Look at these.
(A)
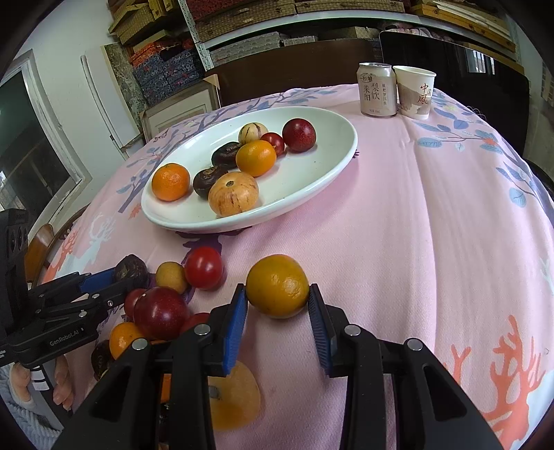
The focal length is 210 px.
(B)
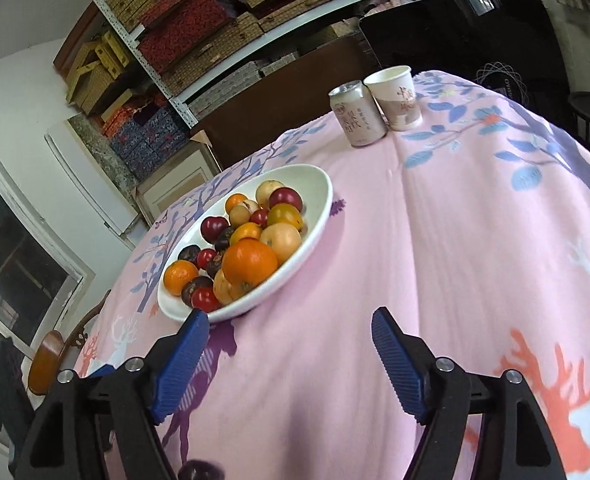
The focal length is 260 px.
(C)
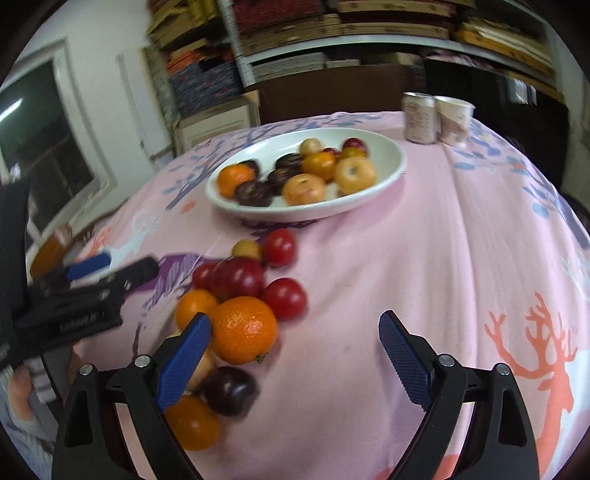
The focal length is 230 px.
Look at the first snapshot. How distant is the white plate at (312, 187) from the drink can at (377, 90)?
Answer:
The distance is about 24.8cm.
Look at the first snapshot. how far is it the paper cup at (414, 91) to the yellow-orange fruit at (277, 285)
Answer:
The distance is about 33.6cm.
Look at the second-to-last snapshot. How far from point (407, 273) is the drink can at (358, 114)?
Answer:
Roughly 24.9cm.
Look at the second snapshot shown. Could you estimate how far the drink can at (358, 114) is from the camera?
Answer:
The camera is 33.3cm from the drink can at (358, 114).
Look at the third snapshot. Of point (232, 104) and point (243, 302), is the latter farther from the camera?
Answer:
no
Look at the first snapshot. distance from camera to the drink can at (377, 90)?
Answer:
The drink can at (377, 90) sits about 24.1cm away.
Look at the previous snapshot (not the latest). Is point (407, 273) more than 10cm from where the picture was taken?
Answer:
yes
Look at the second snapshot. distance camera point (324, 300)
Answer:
Roughly 21.2cm.
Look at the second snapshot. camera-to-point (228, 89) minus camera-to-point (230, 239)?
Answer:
By about 78.7cm.
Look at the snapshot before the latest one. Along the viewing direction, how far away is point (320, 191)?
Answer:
Roughly 29.6cm from the viewpoint.
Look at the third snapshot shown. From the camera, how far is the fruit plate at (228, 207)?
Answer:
The camera is 20.8cm from the fruit plate at (228, 207).
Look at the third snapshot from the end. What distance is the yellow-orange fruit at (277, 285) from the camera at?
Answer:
It's about 10.7cm away.
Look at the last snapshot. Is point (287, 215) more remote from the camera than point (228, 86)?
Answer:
no
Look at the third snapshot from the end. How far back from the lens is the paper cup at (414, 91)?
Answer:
Close to 21.5cm.
